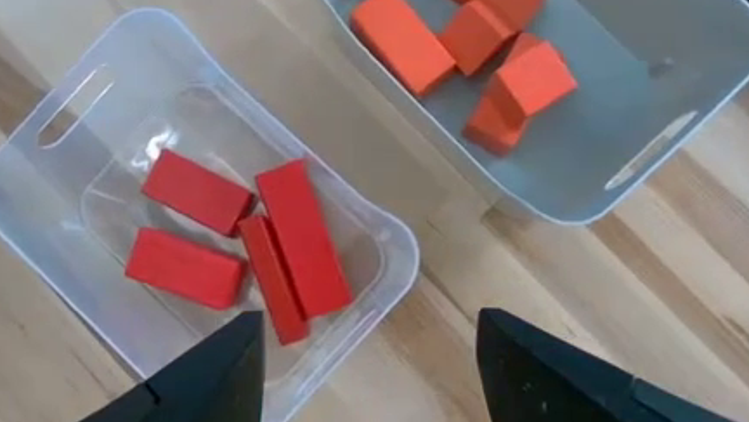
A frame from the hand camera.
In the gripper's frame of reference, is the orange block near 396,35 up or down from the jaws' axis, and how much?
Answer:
up 5.0 cm
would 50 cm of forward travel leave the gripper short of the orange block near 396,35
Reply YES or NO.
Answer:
NO
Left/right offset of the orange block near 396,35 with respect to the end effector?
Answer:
right 3.0 cm
